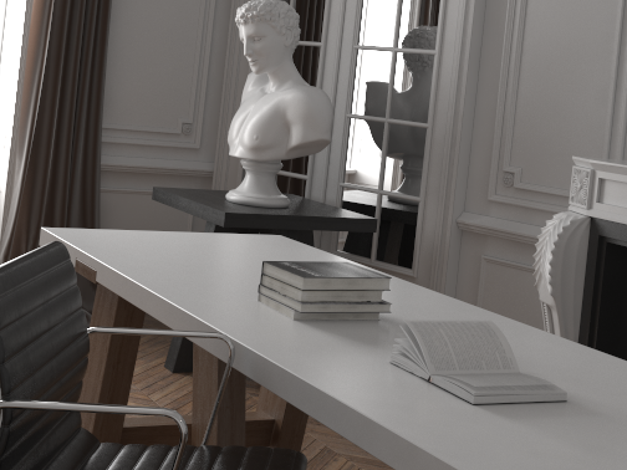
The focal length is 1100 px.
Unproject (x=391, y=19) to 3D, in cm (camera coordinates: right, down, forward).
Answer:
(37, -101, 511)

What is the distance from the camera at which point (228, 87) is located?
5852 millimetres

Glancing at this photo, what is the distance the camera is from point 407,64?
5.06 m

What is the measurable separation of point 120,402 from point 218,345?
0.95m

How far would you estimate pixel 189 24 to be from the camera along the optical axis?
19.0ft

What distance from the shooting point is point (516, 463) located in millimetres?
1832

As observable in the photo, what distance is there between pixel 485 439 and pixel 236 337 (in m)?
0.67

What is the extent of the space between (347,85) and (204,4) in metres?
1.06

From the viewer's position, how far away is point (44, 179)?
5363 mm

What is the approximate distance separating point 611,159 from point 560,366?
6.12ft

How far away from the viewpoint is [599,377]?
247 cm

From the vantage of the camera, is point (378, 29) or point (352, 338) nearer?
point (352, 338)

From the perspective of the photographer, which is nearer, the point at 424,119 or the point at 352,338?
the point at 352,338

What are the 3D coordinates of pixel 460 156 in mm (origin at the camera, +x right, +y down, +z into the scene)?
(642, -347, 4868)

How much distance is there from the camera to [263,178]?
486 centimetres

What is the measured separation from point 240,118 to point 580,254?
1.60m

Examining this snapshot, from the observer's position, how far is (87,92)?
548 cm

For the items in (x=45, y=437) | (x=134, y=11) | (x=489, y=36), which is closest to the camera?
(x=45, y=437)

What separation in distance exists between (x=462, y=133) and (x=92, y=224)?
76.7 inches

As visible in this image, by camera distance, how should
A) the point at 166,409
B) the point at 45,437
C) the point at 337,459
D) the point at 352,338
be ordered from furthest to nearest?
1. the point at 337,459
2. the point at 352,338
3. the point at 45,437
4. the point at 166,409

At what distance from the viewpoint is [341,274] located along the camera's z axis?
107 inches

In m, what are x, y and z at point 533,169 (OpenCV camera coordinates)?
(0.92, -0.28, 4.71)
